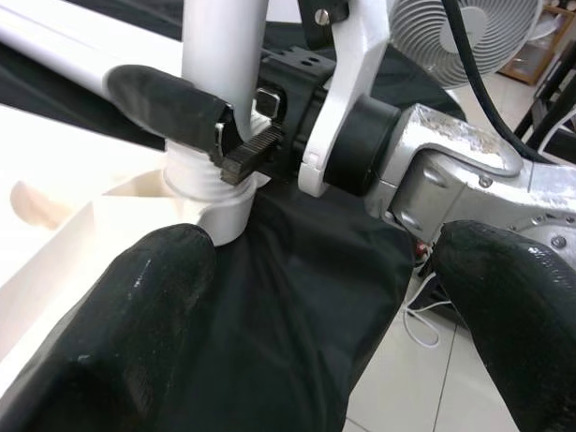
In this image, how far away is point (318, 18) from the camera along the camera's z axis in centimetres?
13.7

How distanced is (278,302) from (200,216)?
66mm

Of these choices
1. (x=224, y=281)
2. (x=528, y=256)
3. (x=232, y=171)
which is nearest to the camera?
(x=528, y=256)

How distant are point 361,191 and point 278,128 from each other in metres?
0.05

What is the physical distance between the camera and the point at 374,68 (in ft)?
0.53

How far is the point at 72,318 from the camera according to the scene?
0.202 ft

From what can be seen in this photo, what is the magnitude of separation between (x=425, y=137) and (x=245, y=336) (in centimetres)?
12.9

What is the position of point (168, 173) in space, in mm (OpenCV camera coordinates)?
(-68, -24, 216)

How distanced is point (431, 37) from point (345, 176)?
1.885 feet

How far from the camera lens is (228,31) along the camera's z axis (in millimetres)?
153

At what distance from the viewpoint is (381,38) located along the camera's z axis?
0.15 metres

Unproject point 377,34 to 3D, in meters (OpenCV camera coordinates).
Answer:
(0.035, -0.071, 0.146)

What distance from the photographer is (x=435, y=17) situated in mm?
600

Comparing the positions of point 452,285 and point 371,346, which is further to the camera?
point 371,346

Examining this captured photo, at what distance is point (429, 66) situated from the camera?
2.187 ft

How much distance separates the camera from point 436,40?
2.069 ft

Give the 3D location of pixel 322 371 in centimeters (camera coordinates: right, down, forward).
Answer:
(1.7, 7.8, 18.8)

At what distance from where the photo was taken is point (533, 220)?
0.15 meters

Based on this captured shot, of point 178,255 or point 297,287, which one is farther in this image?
point 297,287

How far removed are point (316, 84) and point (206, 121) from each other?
49 mm

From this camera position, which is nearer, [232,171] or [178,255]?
[178,255]

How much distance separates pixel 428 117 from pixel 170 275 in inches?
5.26

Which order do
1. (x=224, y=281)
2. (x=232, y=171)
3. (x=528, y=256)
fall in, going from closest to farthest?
(x=528, y=256), (x=232, y=171), (x=224, y=281)
